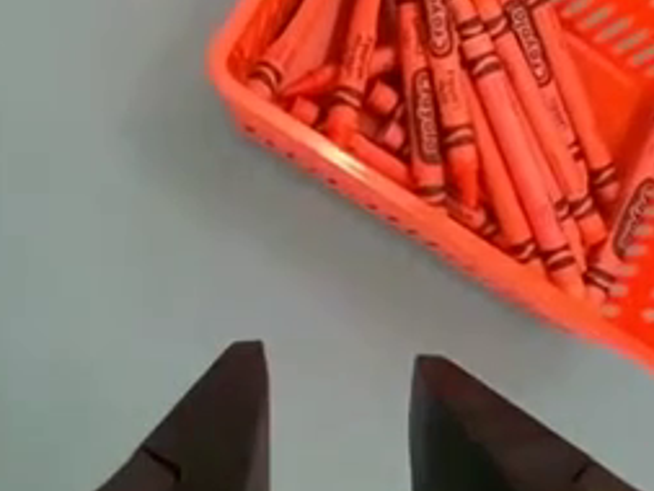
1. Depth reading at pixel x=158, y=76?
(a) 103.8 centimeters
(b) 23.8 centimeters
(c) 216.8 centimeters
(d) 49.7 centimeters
(b)
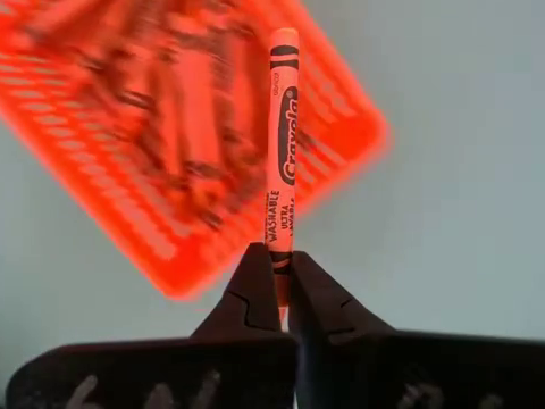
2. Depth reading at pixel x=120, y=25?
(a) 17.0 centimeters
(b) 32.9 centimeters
(a)
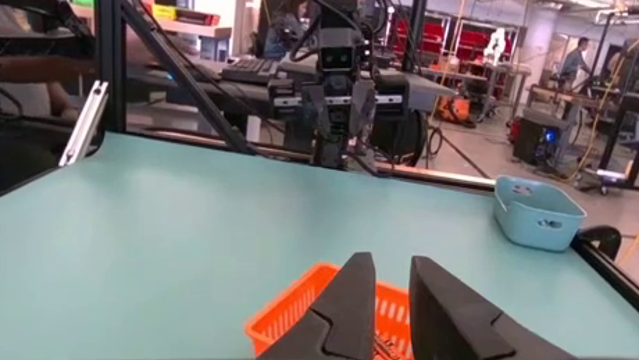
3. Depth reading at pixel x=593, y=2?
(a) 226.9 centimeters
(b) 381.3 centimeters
(b)
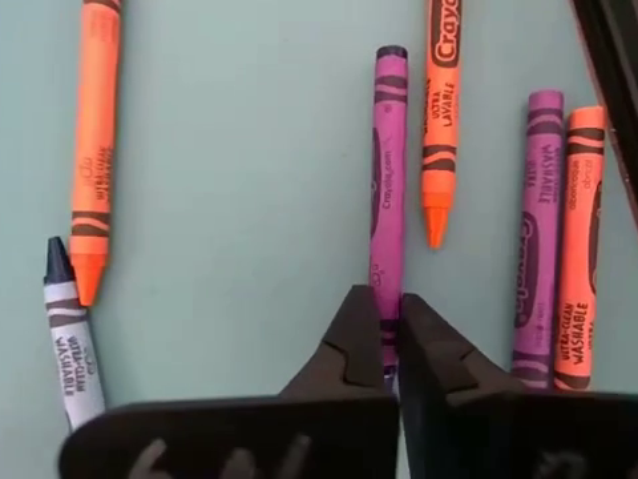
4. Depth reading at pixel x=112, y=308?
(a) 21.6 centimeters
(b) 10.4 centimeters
(b)
